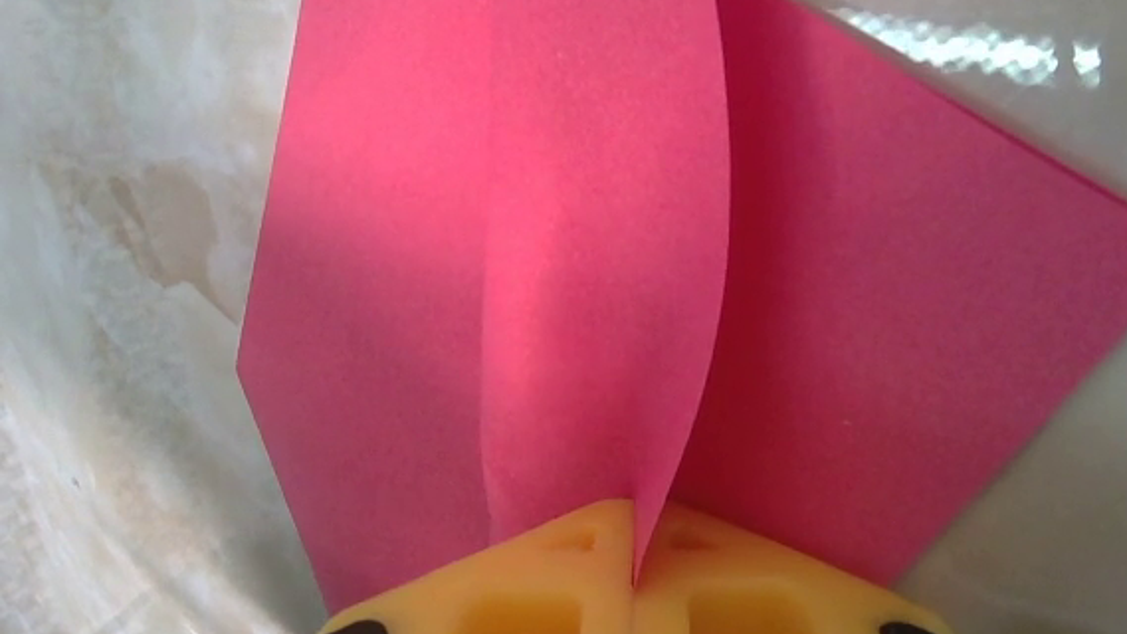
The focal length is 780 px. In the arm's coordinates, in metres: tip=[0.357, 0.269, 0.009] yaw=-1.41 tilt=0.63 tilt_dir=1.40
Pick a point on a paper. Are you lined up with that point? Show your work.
Paper: pixel (591, 177)
Going straight down, the gripper lands at: (644, 534)
Error right in the image ≈ -0.002 m
Error up in the image ≈ 0.045 m
Image right, in the arm's axes = (cos(yaw), sin(yaw)) = (cos(-1.41), sin(-1.41)) = (0.160, -0.987)
Image up, in the arm's axes = (-sin(yaw), cos(yaw)) = (0.987, 0.160)
Move = error right · image right + error up · image up = -0.002 · (0.160, -0.987) + 0.045 · (0.987, 0.160) = (0.044, 0.009) m
Goal = tip + move = (0.357, 0.269) + (0.044, 0.009) = (0.401, 0.278) m
Distance to move = √(0.044² + 0.009²) = 0.045 m
Lined up (within 0.02 m)? 0.045 ≥ 0.02, so no
